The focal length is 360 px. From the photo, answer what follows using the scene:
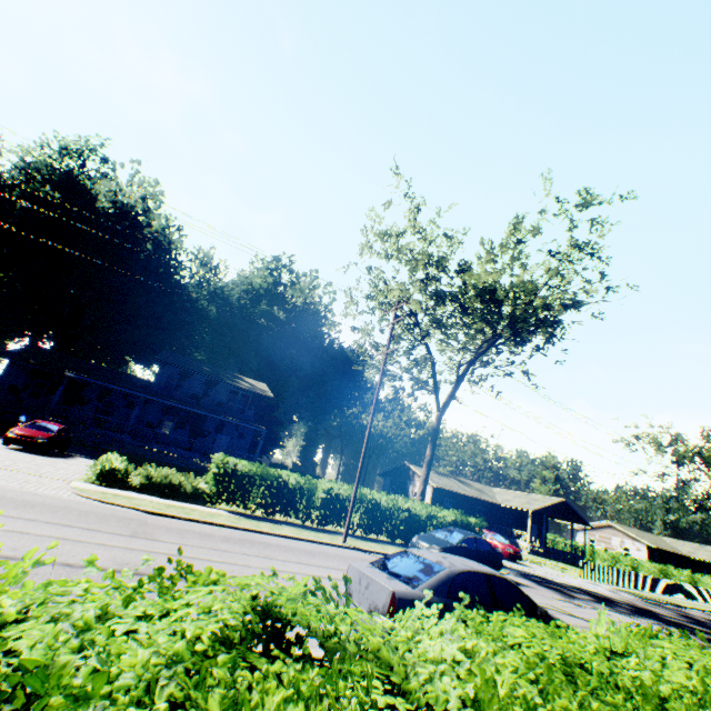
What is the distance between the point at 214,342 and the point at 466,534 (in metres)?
53.9

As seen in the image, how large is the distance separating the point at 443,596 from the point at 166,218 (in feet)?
231

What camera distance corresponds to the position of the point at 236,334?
5878 cm

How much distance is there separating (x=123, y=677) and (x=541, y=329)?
101 feet

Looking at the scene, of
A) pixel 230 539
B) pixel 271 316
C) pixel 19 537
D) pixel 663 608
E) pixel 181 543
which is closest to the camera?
pixel 19 537

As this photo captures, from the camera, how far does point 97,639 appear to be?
1.20 m

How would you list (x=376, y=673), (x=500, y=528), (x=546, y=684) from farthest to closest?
(x=500, y=528) > (x=546, y=684) > (x=376, y=673)

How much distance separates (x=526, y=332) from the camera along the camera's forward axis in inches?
973

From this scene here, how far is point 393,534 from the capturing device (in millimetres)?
19641

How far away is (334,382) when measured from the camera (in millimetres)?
61094

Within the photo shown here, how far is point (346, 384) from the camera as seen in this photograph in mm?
57812

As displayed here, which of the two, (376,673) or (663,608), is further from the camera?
(663,608)

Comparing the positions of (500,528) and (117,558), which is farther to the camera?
(500,528)

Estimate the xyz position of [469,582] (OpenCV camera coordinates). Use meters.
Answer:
(1.99, 3.96, 6.20)

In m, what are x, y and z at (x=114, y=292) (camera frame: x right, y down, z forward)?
(-30.64, -7.99, 45.28)

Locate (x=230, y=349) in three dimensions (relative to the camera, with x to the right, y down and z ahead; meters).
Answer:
(-21.01, -1.03, 59.75)

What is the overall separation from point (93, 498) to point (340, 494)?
10.8 meters

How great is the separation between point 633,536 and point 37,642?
2850 inches

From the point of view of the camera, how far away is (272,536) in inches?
528

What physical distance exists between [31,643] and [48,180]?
57.0m

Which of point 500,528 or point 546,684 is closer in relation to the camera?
point 546,684

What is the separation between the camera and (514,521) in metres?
45.1

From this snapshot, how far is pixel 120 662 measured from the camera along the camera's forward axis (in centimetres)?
118
